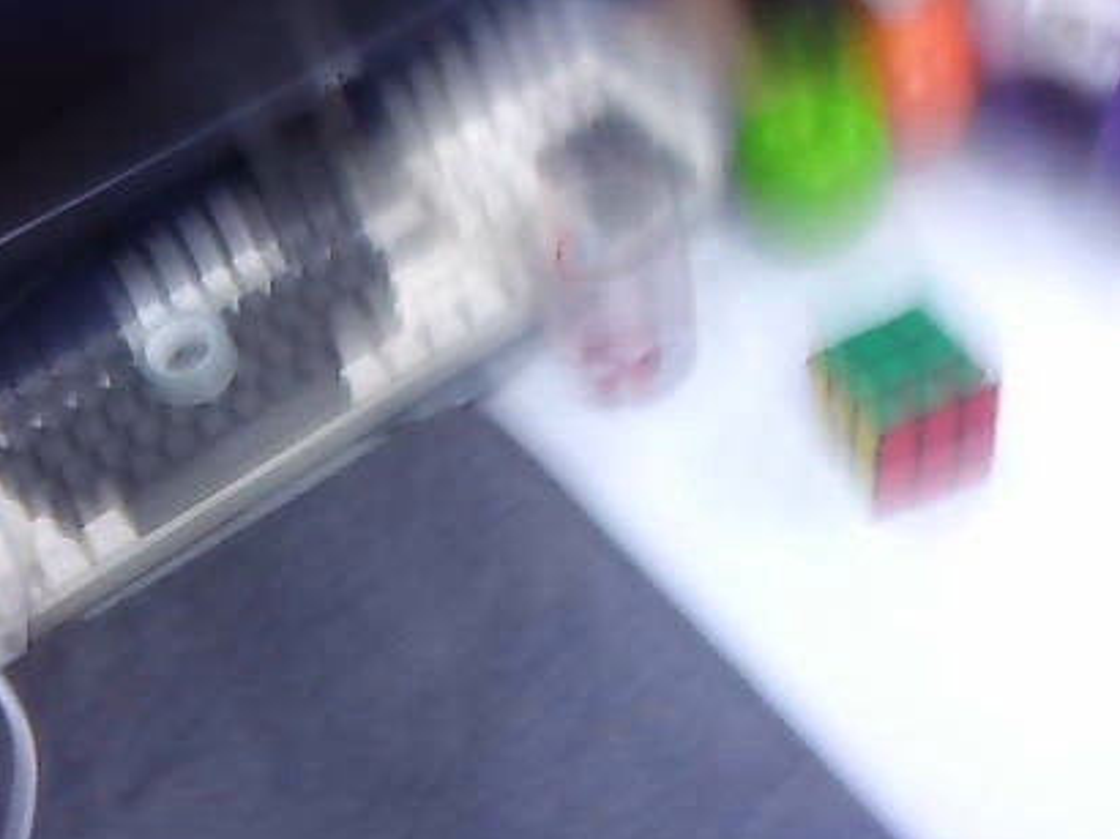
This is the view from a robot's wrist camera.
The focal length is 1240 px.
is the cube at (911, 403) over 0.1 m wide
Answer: no
